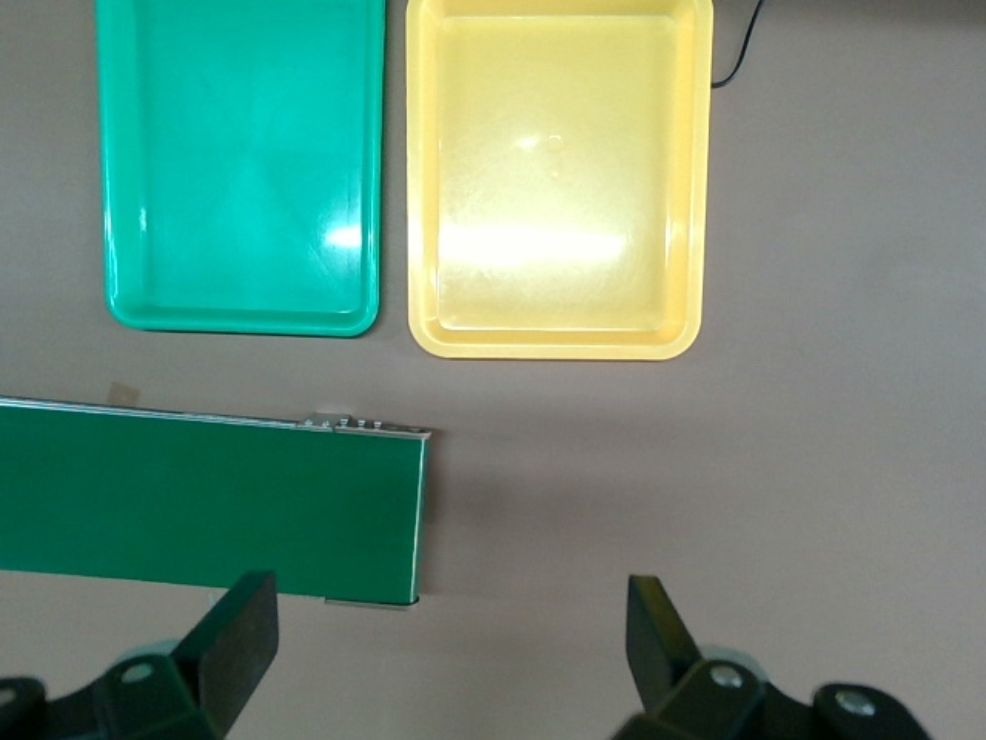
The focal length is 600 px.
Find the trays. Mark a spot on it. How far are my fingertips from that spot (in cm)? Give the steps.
Where the fingertips would meet: pixel (457, 589), depth ≈ 16.4 cm
Trays: pixel (547, 332), depth ≈ 56.4 cm
Ahead = object depth − fingertip depth = 56.4 − 16.4 = 40.0 cm
Right of the fingertips ≈ 5.9 cm
Down from the fingertips ≈ -9.8 cm
Total distance = √(ahead² + right² + down²) = √(40.0² + 5.9² + (-9.8)²) = 41.6 cm
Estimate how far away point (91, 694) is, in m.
0.102
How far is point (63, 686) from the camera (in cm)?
61.5
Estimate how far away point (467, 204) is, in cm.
55.7
